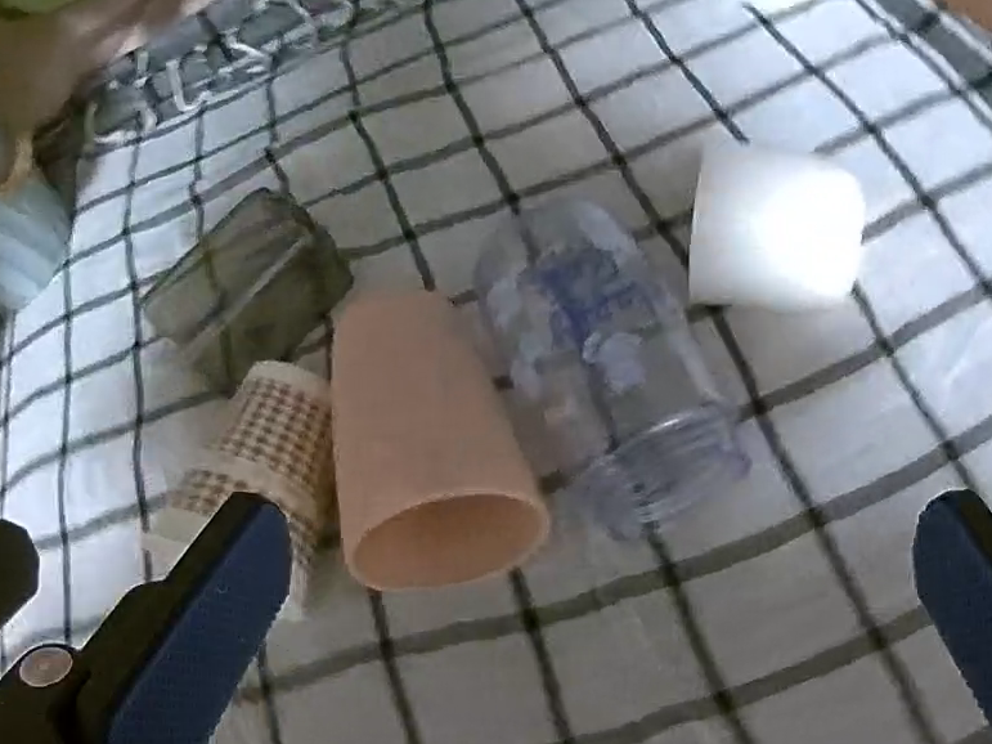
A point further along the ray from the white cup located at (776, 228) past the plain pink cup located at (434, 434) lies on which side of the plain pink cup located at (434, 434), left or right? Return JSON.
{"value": "left"}
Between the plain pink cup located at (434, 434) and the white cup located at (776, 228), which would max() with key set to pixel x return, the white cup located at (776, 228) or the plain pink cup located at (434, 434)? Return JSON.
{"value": "the white cup"}
